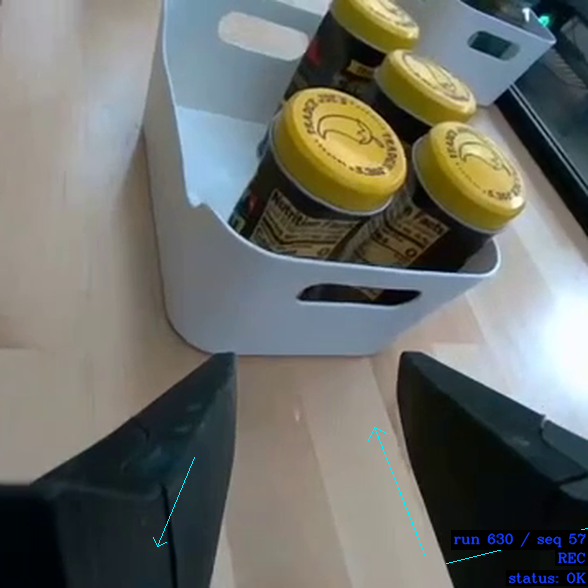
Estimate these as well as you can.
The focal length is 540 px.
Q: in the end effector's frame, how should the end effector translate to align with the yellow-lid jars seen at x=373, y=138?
Before approaching the yellow-lid jars seen at x=373, y=138, the arm must first move 2.7cm to the right and 4.1cm up.
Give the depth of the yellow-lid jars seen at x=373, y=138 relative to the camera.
The estimated depth of the yellow-lid jars seen at x=373, y=138 from the camera is 18.7cm.
